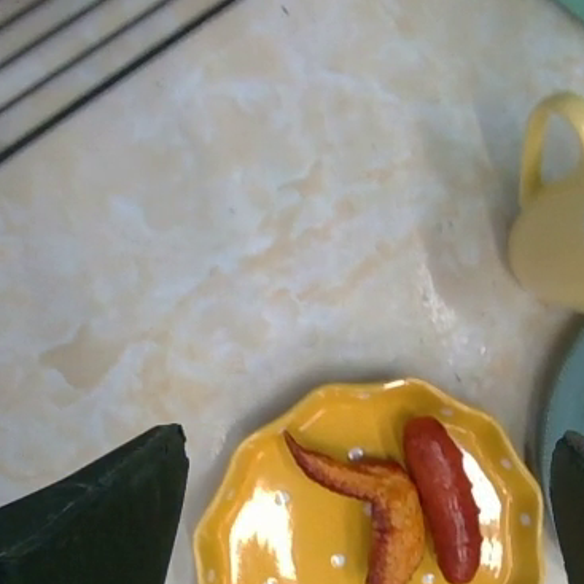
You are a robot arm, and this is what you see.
To reach the yellow plate at (282, 533), the red sausage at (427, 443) would have to move horizontally in the image, toward the left.
The way the red sausage must go, vertically in the frame, to land at the yellow plate at (282, 533) is down.
